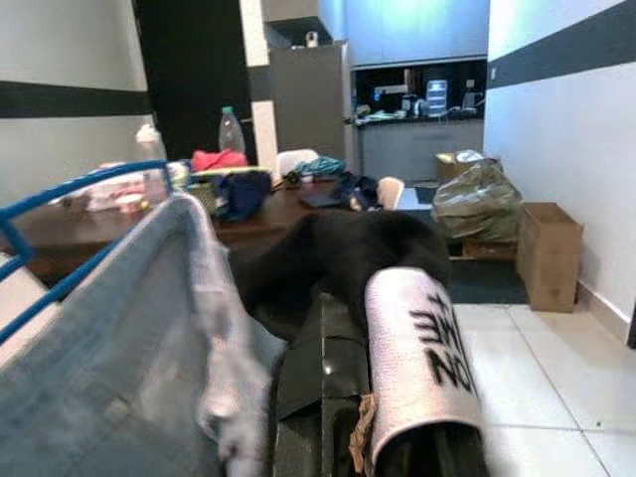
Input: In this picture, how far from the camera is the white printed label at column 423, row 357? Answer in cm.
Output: 6.3 cm
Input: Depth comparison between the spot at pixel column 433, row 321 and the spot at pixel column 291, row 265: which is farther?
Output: the spot at pixel column 291, row 265
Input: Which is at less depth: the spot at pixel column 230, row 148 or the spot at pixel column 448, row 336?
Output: the spot at pixel column 448, row 336
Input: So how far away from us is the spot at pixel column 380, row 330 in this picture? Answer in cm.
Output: 7.0 cm
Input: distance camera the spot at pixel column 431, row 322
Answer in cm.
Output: 6.9 cm
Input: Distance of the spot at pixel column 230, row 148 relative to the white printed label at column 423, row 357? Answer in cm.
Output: 130.2 cm
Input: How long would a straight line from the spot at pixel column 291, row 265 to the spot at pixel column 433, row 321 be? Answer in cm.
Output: 5.5 cm
